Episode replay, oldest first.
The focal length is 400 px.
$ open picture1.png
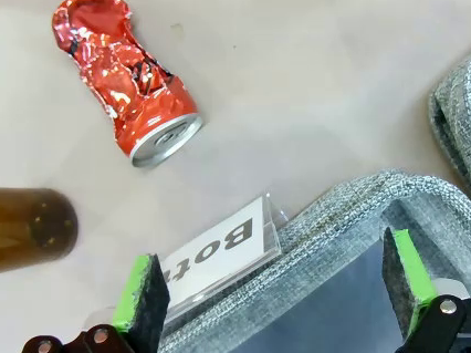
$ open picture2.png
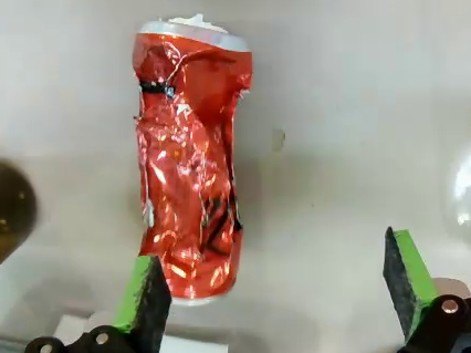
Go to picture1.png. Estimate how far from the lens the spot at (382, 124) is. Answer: around 24 cm
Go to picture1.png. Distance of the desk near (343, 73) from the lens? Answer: around 24 cm
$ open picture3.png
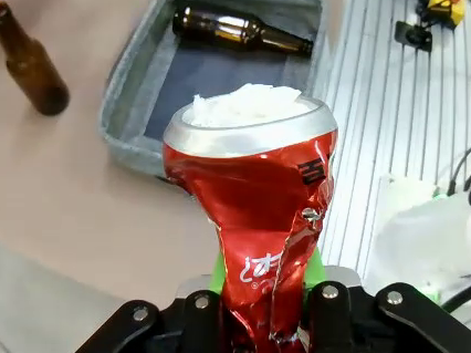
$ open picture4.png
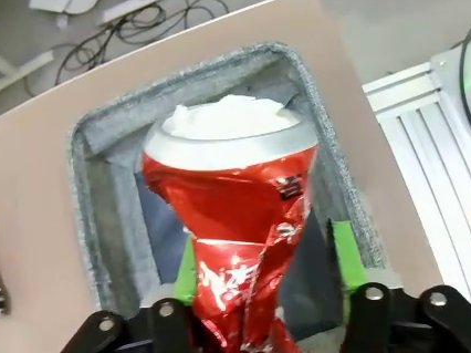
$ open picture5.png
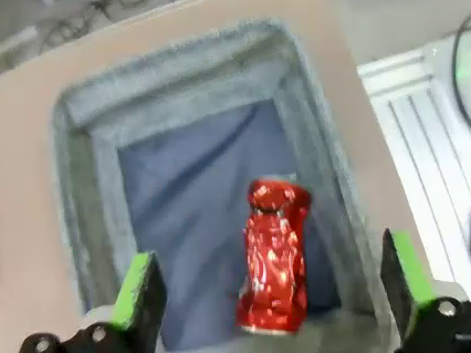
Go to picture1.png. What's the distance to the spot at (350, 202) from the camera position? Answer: around 18 cm
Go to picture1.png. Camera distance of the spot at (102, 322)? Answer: around 11 cm
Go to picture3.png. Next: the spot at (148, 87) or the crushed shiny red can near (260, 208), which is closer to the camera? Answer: the crushed shiny red can near (260, 208)
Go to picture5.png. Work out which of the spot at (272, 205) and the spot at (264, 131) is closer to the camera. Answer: the spot at (272, 205)
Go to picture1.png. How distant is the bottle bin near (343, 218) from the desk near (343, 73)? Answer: around 11 cm
